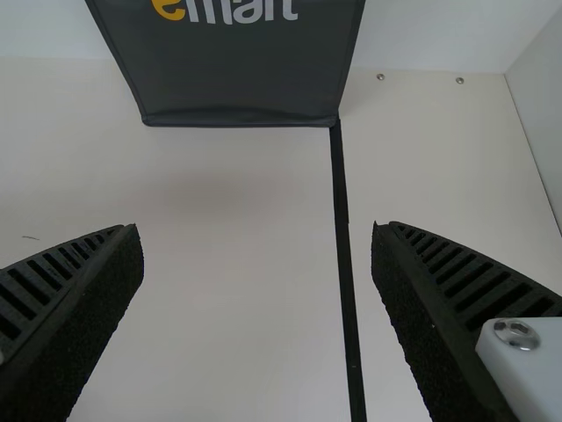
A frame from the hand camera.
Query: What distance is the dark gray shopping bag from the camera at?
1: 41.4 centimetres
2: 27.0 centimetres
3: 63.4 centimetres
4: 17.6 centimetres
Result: 1
